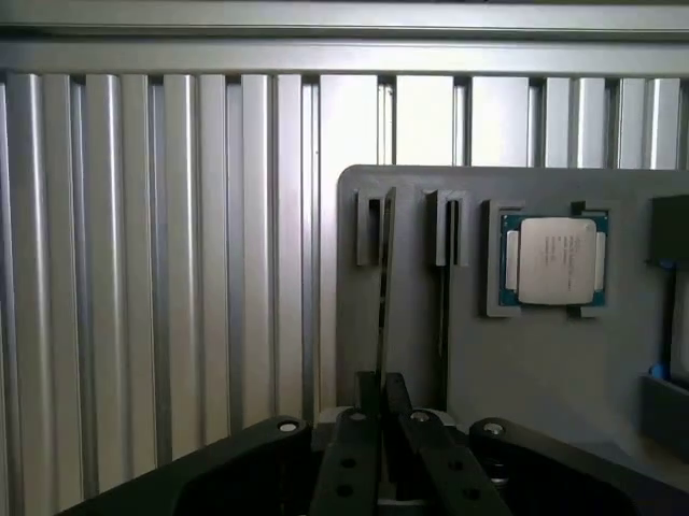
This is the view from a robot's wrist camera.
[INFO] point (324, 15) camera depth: 21 centimeters
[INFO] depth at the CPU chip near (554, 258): 20 centimeters
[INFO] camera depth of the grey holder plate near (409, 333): 22 centimeters
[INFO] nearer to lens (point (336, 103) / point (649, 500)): Point (649, 500)
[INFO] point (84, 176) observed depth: 22 centimeters
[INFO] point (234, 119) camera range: 22 centimeters
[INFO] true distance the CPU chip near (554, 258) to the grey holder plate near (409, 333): 8 centimeters
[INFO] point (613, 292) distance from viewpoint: 21 centimeters
